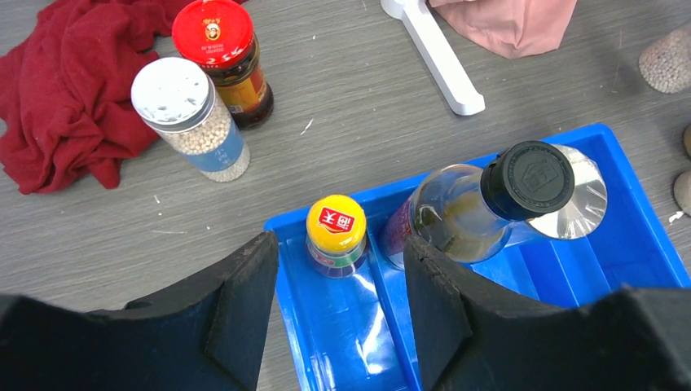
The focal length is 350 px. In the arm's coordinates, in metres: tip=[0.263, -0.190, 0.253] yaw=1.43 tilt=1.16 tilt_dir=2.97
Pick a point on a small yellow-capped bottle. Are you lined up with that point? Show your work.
Small yellow-capped bottle: at (336, 220)
Spot straight below the gripper: (334, 255)
Gap right in the picture ≈ 0.001 m
Gap up in the picture ≈ 0.017 m
Picture right, in the arm's axes = (cos(yaw), sin(yaw)) = (cos(1.43), sin(1.43)) = (0.140, 0.990)
Picture up, in the arm's axes = (-sin(yaw), cos(yaw)) = (-0.990, 0.140)
Move = gap right × picture right + gap up × picture up = 0.001 × (0.140, 0.990) + 0.017 × (-0.990, 0.140) = (-0.017, 0.003) m
Target = tip + move = (0.263, -0.190) + (-0.017, 0.003) = (0.246, -0.187) m
Distance to move = √((-0.017)² + 0.003²) = 0.017 m
Lined up (within 0.02 m)? 0.017 < 0.02, so yes
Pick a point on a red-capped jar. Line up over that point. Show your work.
Red-capped jar: at (214, 38)
Spot straight below the gripper: (334, 255)
Gap right in the picture ≈ -0.098 m
Gap up in the picture ≈ 0.180 m
Picture right, in the arm's axes = (cos(yaw), sin(yaw)) = (cos(1.43), sin(1.43)) = (0.140, 0.990)
Picture up, in the arm's axes = (-sin(yaw), cos(yaw)) = (-0.990, 0.140)
Move = gap right × picture right + gap up × picture up = -0.098 × (0.140, 0.990) + 0.180 × (-0.990, 0.140) = (-0.192, -0.072) m
Target = tip + move = (0.263, -0.190) + (-0.192, -0.072) = (0.071, -0.262) m
Distance to move = √((-0.192)² + (-0.072)²) = 0.205 m
Lined up to begin with (within 0.02 m)? 0.205 ≥ 0.02, so no
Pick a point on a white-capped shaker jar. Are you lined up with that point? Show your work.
White-capped shaker jar: at (178, 105)
Spot straight below the gripper: (334, 255)
Gap right in the picture ≈ -0.114 m
Gap up in the picture ≈ 0.112 m
Picture right, in the arm's axes = (cos(yaw), sin(yaw)) = (cos(1.43), sin(1.43)) = (0.140, 0.990)
Picture up, in the arm's axes = (-sin(yaw), cos(yaw)) = (-0.990, 0.140)
Move = gap right × picture right + gap up × picture up = -0.114 × (0.140, 0.990) + 0.112 × (-0.990, 0.140) = (-0.127, -0.097) m
Target = tip + move = (0.263, -0.190) + (-0.127, -0.097) = (0.136, -0.287) m
Distance to move = √((-0.127)² + (-0.097)²) = 0.160 m
Lined up (within 0.02 m)? 0.160 ≥ 0.02, so no
